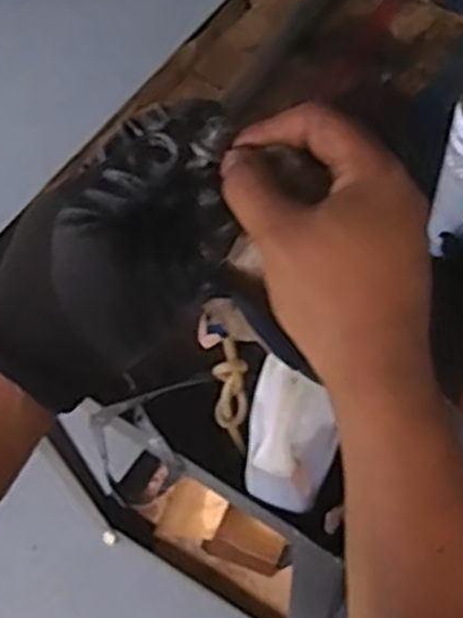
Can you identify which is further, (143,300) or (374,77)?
(374,77)

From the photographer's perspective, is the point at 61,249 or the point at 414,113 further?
the point at 414,113

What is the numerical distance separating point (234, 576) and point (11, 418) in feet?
3.449

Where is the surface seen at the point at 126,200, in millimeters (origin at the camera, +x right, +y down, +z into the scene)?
(-47, -49, 377)

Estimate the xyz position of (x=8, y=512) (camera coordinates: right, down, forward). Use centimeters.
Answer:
(-37.9, 35.0, 141.5)

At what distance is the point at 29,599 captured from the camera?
1398mm

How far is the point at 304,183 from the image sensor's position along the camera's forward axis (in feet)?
1.222

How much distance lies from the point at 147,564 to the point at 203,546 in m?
0.113

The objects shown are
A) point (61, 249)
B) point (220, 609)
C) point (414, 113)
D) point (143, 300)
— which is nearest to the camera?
point (61, 249)

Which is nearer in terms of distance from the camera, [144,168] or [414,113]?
[144,168]

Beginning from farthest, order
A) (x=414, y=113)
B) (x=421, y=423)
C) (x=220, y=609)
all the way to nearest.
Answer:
(x=220, y=609) → (x=414, y=113) → (x=421, y=423)

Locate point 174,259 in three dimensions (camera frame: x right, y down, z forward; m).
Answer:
(-0.028, -0.025, 0.416)

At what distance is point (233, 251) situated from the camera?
381 millimetres

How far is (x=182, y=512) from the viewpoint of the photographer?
1.354m

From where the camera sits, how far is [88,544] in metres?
1.414

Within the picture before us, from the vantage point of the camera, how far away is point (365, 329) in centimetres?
31.8

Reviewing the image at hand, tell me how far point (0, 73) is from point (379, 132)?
1372 millimetres

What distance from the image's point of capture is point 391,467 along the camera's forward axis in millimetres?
305

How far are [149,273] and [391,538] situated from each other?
0.580 feet

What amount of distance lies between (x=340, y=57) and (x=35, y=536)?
0.948 metres

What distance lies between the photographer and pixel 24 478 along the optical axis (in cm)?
140.7

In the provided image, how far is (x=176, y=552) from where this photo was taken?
137.8 centimetres

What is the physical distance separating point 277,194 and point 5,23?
1.916 meters
